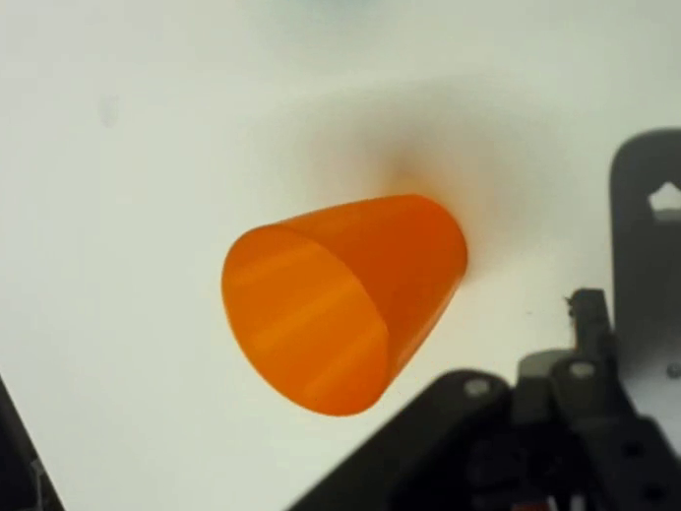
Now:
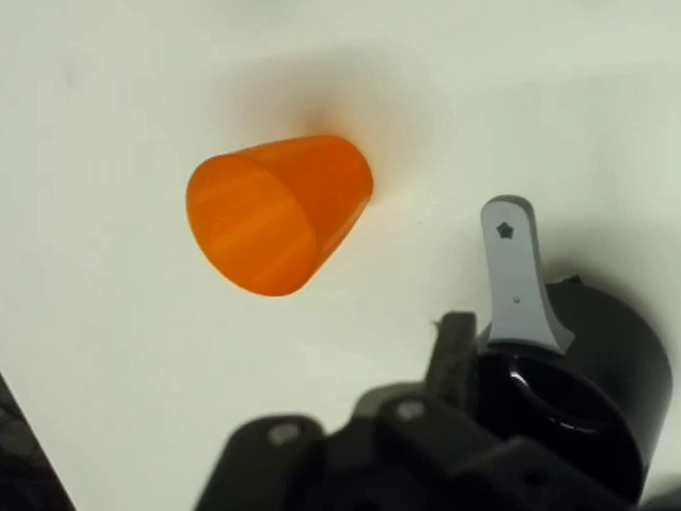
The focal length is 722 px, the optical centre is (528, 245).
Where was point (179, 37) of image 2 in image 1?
[232, 70]
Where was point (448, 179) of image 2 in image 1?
[570, 259]
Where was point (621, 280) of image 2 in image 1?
out of view
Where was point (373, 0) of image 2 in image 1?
[480, 17]
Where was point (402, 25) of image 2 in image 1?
[518, 50]
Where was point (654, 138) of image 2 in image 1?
out of view
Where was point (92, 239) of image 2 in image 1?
[130, 309]
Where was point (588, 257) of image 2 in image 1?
out of view
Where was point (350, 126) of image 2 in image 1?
[441, 185]
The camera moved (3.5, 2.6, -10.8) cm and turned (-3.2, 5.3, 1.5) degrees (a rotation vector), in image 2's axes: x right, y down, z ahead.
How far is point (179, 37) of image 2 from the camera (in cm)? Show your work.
In image 1: (232, 70)
Lens distortion: small
Corrected for the turn = (232, 70) rotated by (3.2, -5.3, -1.5) degrees = (140, 27)
Parallax in x = 140 - 179 = -39 px
Pixels from centre = 140 - 528 = -388 px
Depth = (focal length * move right - pixels from centre * move ahead) / parallax = (722 * 3.5 - (-388) * (-10.8)) / (-39) = (2527 - 4190.4) / (-39) = -1663.4 / (-39) = 42.7 cm
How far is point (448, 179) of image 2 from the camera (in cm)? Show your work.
In image 1: (570, 259)
Lens distortion: small
Corrected for the turn = (570, 259) rotated by (3.2, -5.3, -1.5) degrees = (503, 218)
Parallax in x = 503 - 448 = 55 px
Pixels from centre = 503 - 528 = -25 px
Depth = (focal length * move right - pixels from centre * move ahead) / parallax = (722 * 3.5 - (-25) * (-10.8)) / 55 = (2527 - 270) / 55 = 2257 / 55 = 41.0 cm
